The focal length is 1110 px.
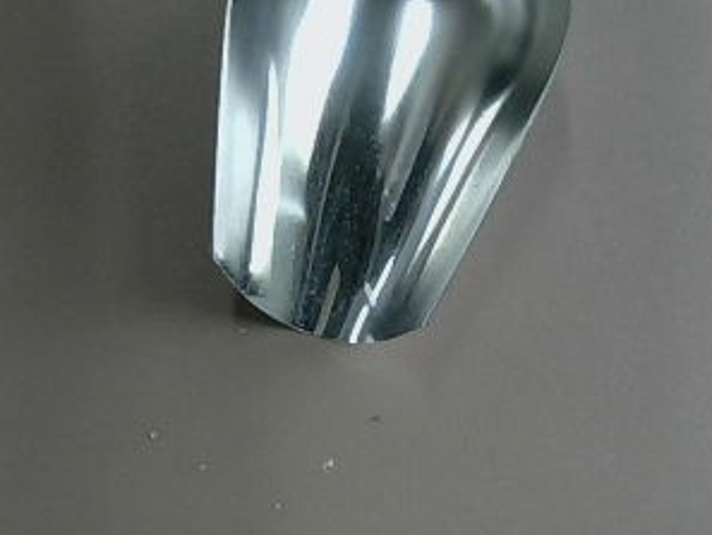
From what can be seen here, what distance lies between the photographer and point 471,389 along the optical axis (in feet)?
1.130

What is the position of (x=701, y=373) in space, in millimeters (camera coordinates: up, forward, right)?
(-33, 340, 108)

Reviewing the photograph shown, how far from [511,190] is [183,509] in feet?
0.473

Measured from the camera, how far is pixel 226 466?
347 mm

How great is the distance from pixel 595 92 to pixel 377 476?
139 millimetres

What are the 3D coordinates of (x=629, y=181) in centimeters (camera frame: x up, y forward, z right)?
(2.7, 35.0, 8.6)

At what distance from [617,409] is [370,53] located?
13.2 cm

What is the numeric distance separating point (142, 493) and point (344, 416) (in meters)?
0.068

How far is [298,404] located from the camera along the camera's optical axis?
1.141 feet

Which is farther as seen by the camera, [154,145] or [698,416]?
[154,145]

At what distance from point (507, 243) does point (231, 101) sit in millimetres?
95

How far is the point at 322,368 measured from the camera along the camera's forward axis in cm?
34.9

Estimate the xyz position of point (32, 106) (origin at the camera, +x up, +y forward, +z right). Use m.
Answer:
(0.051, 0.365, -0.103)

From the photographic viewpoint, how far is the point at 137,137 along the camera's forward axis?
36.2 centimetres

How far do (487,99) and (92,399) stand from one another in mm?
154

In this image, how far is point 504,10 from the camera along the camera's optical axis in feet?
1.078

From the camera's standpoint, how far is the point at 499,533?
33.8 centimetres

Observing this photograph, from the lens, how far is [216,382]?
35.0cm

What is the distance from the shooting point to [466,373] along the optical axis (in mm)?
345
